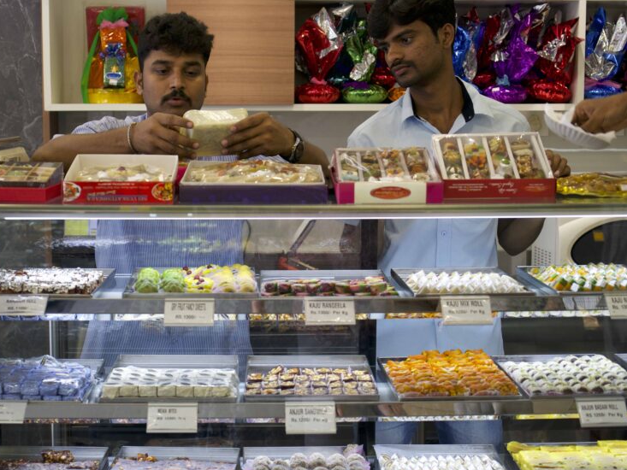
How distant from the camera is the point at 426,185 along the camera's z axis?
219 cm

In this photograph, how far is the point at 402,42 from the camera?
9.97 feet

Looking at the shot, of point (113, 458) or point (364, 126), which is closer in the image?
point (113, 458)

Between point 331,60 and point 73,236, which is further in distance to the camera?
point 331,60

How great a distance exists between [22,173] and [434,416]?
123 cm

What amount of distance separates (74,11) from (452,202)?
335 cm

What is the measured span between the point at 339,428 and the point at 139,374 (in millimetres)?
610

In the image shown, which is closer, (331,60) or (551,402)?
(551,402)

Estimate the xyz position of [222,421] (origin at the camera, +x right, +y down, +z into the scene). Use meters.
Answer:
(-0.25, 0.51, 2.40)

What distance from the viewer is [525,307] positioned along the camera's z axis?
2275mm

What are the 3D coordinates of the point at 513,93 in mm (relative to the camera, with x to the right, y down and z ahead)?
(1042, -737, 4688)

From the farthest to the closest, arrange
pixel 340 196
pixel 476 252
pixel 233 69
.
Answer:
pixel 233 69, pixel 476 252, pixel 340 196

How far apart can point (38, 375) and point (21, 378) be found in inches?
1.9

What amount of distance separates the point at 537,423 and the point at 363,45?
255 cm

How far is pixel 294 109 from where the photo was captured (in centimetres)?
468

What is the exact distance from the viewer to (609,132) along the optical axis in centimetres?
233

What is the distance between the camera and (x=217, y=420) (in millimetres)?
2271

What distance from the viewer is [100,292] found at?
2.27 m

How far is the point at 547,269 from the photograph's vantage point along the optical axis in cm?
246

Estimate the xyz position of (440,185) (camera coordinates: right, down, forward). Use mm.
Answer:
(315, -121, 2212)

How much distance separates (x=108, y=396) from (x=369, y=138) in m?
1.34

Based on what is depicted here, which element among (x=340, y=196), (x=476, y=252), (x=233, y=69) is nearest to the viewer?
(x=340, y=196)

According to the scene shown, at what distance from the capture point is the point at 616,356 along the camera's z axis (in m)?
2.60
